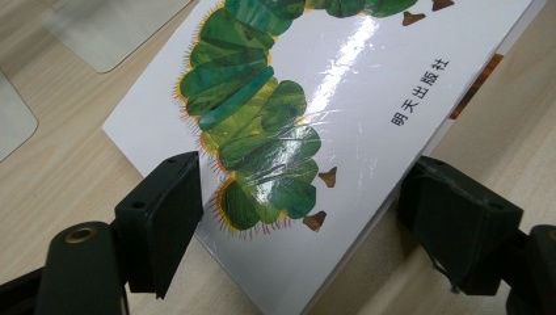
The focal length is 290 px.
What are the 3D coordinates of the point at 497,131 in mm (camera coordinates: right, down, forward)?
(85, -10, 110)

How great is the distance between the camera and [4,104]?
0.207 meters

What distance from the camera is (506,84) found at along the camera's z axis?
0.387 feet

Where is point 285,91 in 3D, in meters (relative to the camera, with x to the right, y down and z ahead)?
(0.002, -0.022, 0.096)

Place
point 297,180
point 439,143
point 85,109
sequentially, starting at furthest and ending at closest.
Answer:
point 85,109
point 439,143
point 297,180

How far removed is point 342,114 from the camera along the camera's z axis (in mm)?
86

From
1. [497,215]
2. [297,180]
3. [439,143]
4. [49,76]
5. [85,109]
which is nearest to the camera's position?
[497,215]

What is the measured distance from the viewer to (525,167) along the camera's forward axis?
0.101m

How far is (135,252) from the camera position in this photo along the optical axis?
0.208 ft

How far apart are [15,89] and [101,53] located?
74mm

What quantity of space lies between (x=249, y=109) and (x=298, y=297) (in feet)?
0.224

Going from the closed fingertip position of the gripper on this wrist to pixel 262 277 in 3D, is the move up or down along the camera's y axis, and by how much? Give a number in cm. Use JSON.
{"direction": "down", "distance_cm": 2.6}

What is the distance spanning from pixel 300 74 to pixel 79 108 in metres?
0.162

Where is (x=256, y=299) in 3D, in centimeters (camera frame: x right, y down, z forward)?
(-0.6, 3.9, 7.9)

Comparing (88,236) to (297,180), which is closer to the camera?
(88,236)

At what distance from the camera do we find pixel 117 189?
0.143 metres

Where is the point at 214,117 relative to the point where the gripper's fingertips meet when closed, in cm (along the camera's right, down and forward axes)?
(-3.6, -2.4, 0.4)

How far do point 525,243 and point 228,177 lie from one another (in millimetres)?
77

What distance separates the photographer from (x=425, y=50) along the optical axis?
3.21 inches

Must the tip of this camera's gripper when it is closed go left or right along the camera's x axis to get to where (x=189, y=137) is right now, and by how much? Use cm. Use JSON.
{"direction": "left", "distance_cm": 4.3}

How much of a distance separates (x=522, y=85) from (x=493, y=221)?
9.1 centimetres

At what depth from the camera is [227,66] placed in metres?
0.124

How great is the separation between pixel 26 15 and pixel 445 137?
0.370 metres

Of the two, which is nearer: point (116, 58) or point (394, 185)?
point (394, 185)

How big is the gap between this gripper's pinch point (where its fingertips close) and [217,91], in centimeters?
5.1

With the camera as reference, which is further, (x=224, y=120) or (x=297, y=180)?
(x=224, y=120)

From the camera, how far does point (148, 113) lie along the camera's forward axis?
0.124 metres
